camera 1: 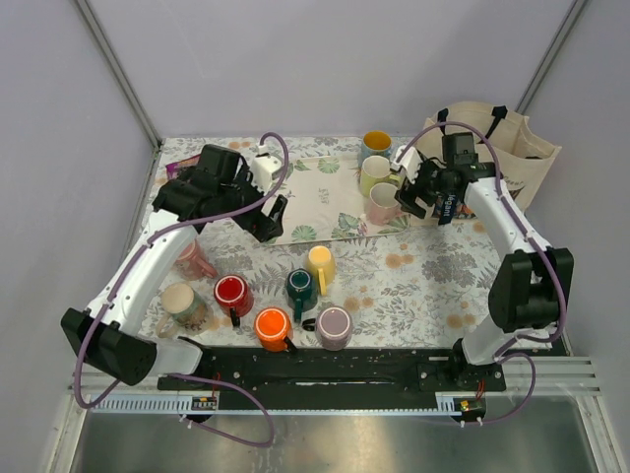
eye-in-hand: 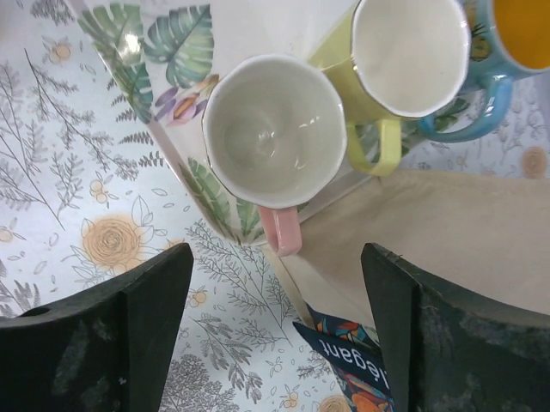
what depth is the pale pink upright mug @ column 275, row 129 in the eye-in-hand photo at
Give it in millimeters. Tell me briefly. I'd say 289 millimeters.
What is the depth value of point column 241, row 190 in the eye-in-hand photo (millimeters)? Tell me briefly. About 186 millimeters.
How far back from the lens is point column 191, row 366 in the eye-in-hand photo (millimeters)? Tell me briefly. About 307 millimeters from the camera.
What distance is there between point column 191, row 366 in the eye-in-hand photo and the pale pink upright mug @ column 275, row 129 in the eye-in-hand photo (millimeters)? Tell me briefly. About 228 millimeters apart.
